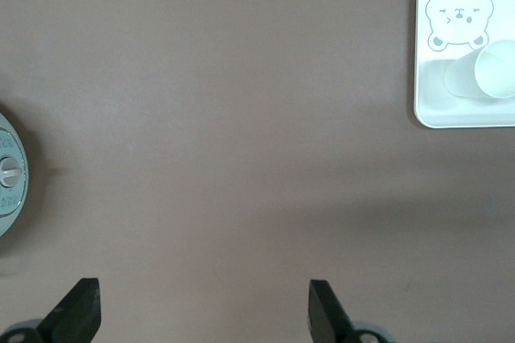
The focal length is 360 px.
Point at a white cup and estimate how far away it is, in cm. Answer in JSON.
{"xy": [485, 73], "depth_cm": 46.2}
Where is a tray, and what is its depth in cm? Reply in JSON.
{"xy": [465, 13], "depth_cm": 53.2}
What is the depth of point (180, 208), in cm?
55.8
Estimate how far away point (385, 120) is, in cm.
54.8
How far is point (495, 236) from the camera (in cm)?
56.6
